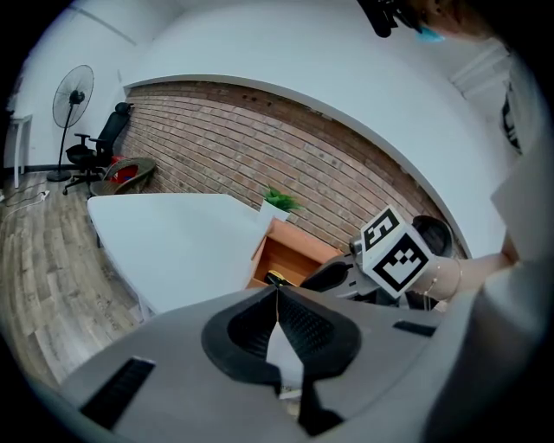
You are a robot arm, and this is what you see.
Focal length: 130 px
1. Pixel x=233, y=188 is less than 50 cm from camera, true?
No.
2. please estimate depth for pixel x=338, y=229
About 77.2 cm.
3. What's the distance from my viewpoint to pixel x=215, y=195?
About 56.0 cm.
